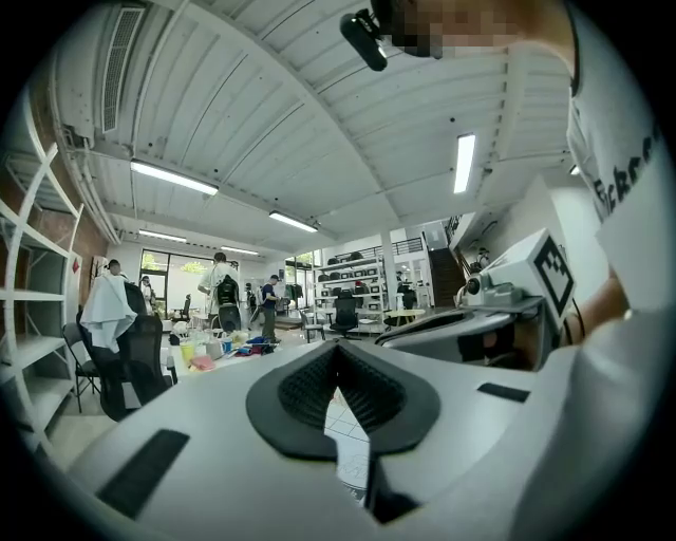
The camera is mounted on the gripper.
In this picture, how far from the camera is the point at (239, 237)? Roughly is fine.
4.1 m
Which is further off, the point at (293, 127) or the point at (454, 208)?
The point at (454, 208)
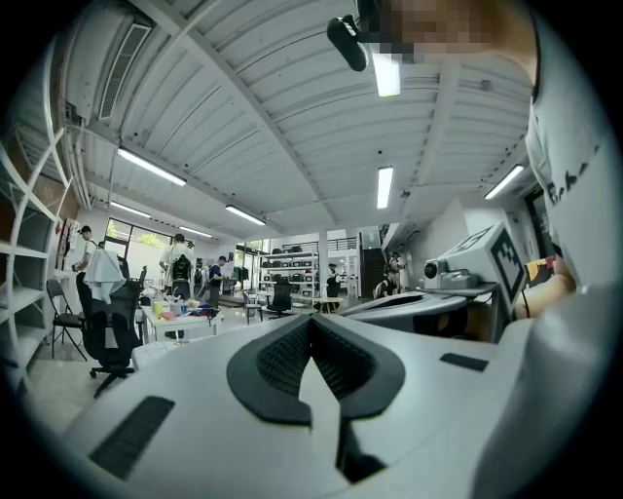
In this picture, how far from the camera is the point at (272, 243)? Roughly is fine.
5.1 m
Which is further off, the point at (308, 160) or the point at (243, 203)?
The point at (243, 203)
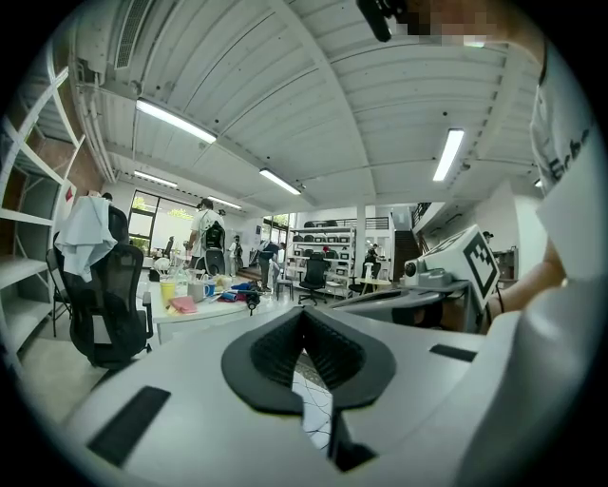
In this picture, how far from the camera is the point at (230, 185)? Roughly is fine.
3.8 m
Which is further off, the point at (382, 130) or the point at (243, 290)?
The point at (382, 130)
